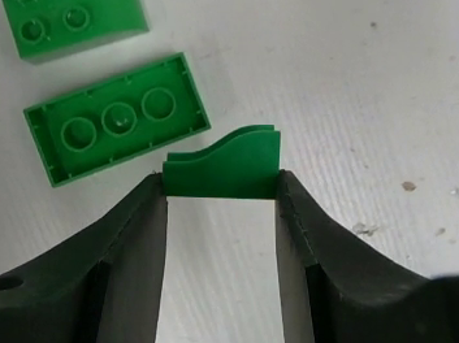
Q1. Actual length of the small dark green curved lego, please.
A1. 0.030 metres

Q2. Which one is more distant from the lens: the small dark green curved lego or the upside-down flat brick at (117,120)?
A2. The upside-down flat brick

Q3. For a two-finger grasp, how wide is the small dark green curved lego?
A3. 0.016 metres

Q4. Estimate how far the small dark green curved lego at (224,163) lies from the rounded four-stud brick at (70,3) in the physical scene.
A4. 0.092 metres

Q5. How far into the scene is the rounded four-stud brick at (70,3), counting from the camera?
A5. 0.186 metres

